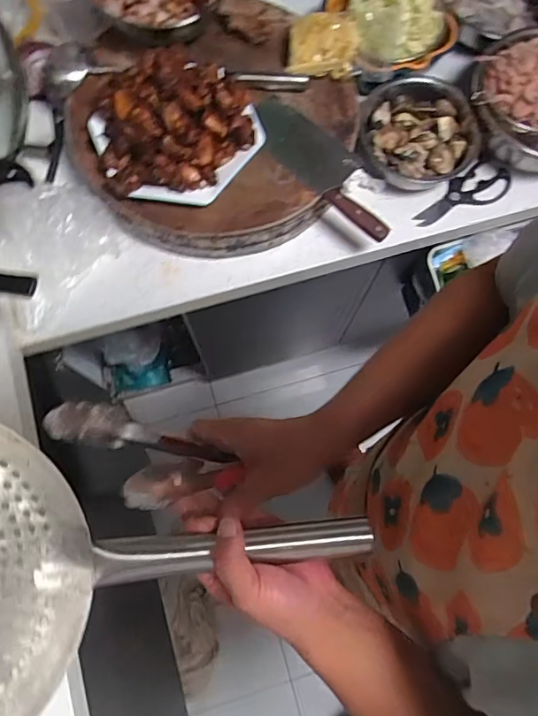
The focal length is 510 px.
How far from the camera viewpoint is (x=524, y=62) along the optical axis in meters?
0.779

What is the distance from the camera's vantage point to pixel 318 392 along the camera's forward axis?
1694mm

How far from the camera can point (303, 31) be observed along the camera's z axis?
794mm

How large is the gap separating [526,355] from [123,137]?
2.032 ft

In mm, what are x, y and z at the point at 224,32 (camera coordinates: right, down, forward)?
(-72, -528, 829)

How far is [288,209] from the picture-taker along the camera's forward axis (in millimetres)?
787

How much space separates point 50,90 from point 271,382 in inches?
40.33

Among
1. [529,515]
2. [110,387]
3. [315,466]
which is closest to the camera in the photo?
[529,515]

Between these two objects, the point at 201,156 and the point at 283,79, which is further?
the point at 283,79

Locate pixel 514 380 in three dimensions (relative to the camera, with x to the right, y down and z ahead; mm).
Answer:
(164, 15, 343)

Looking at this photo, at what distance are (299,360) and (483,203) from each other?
84.8 cm

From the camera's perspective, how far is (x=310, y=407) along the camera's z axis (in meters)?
1.714

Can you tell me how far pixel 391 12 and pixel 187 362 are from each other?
1012mm

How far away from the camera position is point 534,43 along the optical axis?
31.70 inches

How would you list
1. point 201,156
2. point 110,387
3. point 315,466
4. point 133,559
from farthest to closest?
point 110,387 > point 201,156 > point 315,466 > point 133,559

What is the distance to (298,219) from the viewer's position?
2.640 feet

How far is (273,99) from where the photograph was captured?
2.698 ft

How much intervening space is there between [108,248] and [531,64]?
27.97 inches

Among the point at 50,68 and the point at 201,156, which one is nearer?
the point at 201,156

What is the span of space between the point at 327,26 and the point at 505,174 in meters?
0.381

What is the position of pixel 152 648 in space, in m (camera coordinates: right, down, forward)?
(-0.318, 0.794, 1.401)

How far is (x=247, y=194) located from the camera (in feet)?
2.591
